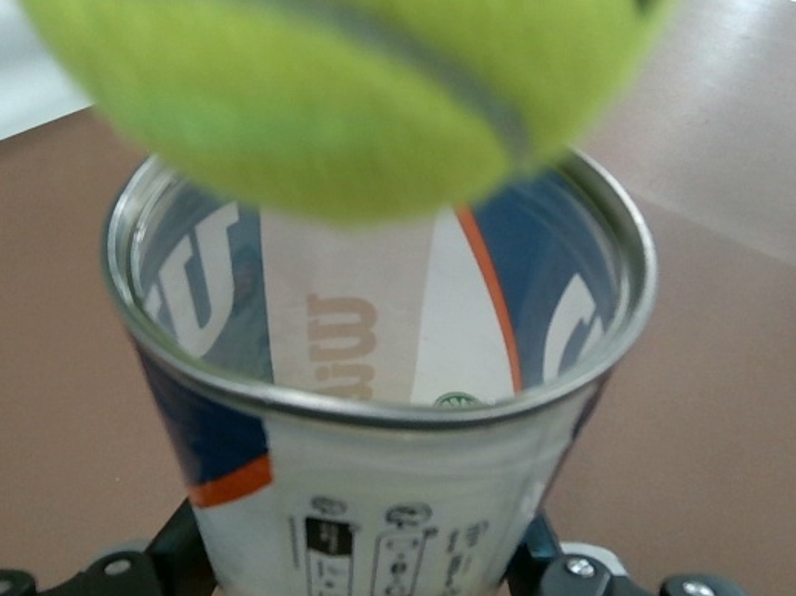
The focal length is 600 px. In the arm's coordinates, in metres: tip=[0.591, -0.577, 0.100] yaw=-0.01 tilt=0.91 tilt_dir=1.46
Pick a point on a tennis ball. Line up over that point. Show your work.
Tennis ball: at (331, 71)
Going straight down, the gripper lands at: (365, 525)
Gap right in the picture ≈ -0.014 m
Gap up in the picture ≈ 0.000 m
Picture right, in the arm's axes = (cos(yaw), sin(yaw)) = (cos(-0.01), sin(-0.01)) = (1.000, -0.010)
Picture up, in the arm's axes = (-sin(yaw), cos(yaw)) = (0.010, 1.000)
Move = gap right × picture right + gap up × picture up = -0.014 × (1.000, -0.010) + 0.000 × (0.010, 1.000) = (-0.014, 0.000) m
Target = tip + move = (0.591, -0.577) + (-0.014, 0.000) = (0.577, -0.577) m
Distance to move = √((-0.014)² + 0.000²) = 0.014 m
Lined up before moving (within 0.02 m)? 0.014 < 0.02, so yes
